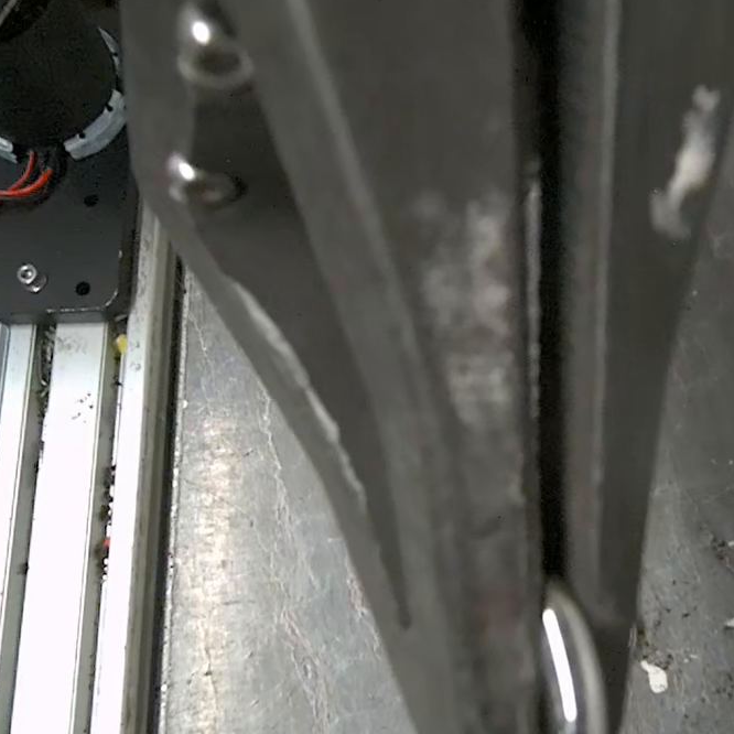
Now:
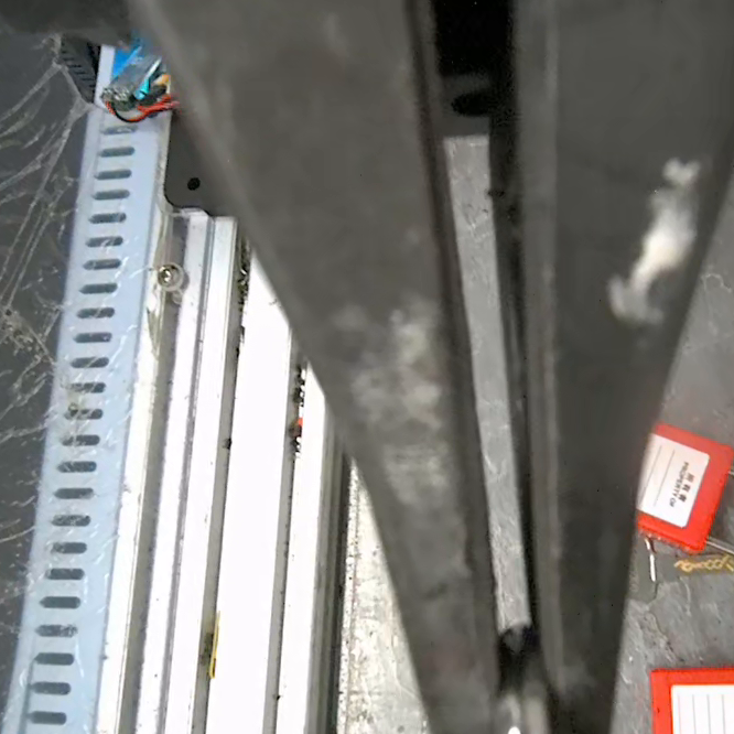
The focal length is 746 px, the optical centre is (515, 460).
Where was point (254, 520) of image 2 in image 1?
[49, 655]
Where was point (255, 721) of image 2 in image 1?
out of view
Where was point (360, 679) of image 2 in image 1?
out of view
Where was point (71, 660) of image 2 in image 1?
out of view
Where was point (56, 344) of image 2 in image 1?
out of view
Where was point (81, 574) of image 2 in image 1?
out of view
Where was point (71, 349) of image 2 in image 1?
out of view
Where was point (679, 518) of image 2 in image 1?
hidden
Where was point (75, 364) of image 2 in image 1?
out of view
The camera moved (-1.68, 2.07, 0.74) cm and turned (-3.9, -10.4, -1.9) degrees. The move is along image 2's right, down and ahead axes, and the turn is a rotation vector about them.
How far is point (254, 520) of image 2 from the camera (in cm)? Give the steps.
Match in image 1: (49, 655)
Lens distortion: small, but non-square pixels can throw off triangulation
Estimated depth ≈ 31.1 cm
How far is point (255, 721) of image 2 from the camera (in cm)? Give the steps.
Match in image 1: out of view, so can't triangulate
Estimated depth ≈ 29.5 cm
